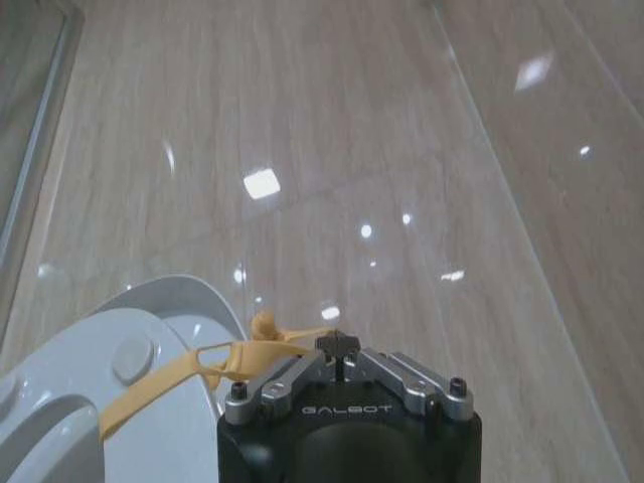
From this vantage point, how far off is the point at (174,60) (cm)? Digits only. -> 86.1
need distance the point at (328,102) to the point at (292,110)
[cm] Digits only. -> 8.1
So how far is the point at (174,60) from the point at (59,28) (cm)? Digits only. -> 50.4
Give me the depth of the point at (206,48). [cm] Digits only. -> 84.9
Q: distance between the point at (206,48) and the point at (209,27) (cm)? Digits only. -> 6.6
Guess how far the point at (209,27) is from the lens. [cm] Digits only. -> 88.1
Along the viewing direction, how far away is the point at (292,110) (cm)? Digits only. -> 71.9
